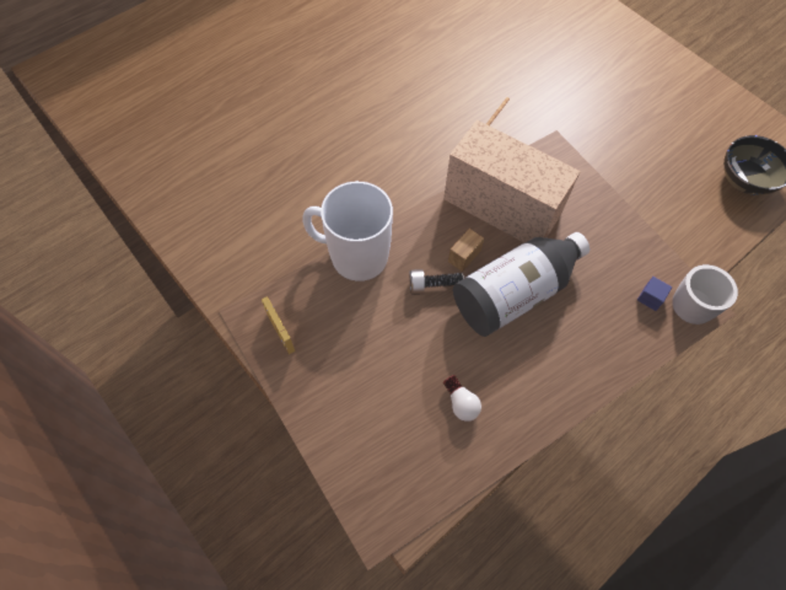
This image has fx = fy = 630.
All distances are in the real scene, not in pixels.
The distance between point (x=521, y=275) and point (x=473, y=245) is 8 cm.
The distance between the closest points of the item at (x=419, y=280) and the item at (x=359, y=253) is 3 cm.
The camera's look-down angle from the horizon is 63°.
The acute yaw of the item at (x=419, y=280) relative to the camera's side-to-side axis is 5°.
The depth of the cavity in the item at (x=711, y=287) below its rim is 5 cm.
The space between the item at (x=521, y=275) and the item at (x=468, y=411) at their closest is 6 cm.
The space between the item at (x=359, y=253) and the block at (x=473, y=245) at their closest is 7 cm.
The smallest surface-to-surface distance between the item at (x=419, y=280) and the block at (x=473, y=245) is 1 cm.
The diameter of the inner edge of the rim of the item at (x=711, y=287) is 5 cm.
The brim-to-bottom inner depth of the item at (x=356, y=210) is 10 cm.
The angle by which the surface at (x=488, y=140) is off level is 0°.
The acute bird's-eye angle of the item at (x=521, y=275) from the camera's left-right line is 33°.
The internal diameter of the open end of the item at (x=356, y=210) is 7 cm.
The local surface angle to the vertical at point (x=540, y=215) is 0°.
